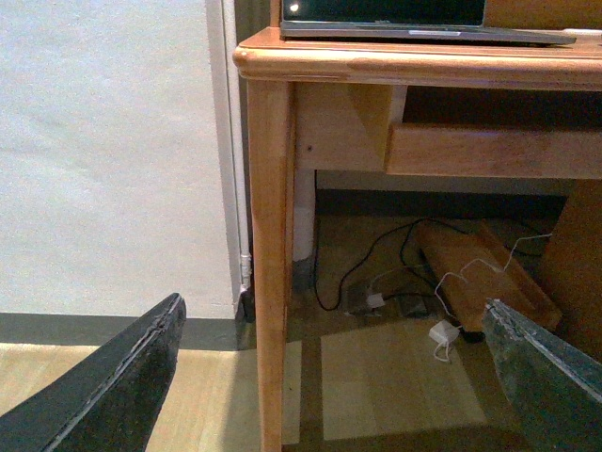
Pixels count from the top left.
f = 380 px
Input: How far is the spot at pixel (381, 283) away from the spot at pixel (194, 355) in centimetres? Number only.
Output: 59.7
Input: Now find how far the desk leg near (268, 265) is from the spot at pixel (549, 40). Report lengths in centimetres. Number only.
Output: 38.1
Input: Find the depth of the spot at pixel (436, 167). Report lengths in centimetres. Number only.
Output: 36.0
